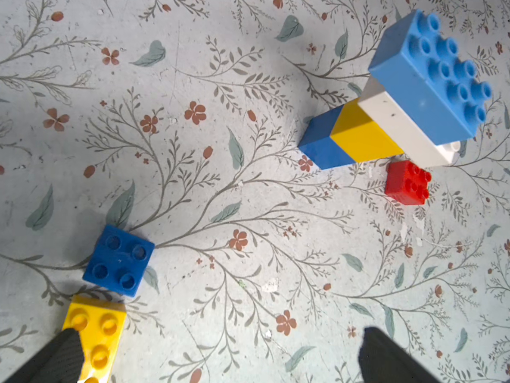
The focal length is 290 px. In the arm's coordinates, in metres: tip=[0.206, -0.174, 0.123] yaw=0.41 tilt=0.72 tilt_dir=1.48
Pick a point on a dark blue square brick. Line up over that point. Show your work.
Dark blue square brick: at (119, 260)
Going straight down, the gripper lands at: (154, 281)
Error right in the image ~ -0.025 m
Error up in the image ~ 0.016 m
Image right, in the arm's axes = (cos(yaw), sin(yaw)) = (cos(0.41), sin(0.41)) = (0.917, 0.399)
Image up, in the arm's axes = (-sin(yaw), cos(yaw)) = (-0.399, 0.917)
Move = error right * image right + error up * image up = -0.025 * (0.917, 0.399) + 0.016 * (-0.399, 0.917) = (-0.029, 0.005) m
Goal = tip + move = (0.206, -0.174) + (-0.029, 0.005) = (0.177, -0.169) m
Distance to move = sqrt((-0.029)**2 + 0.005**2) = 0.029 m
Lined up to begin with (within 0.02 m)? 0.029 >= 0.02, so no
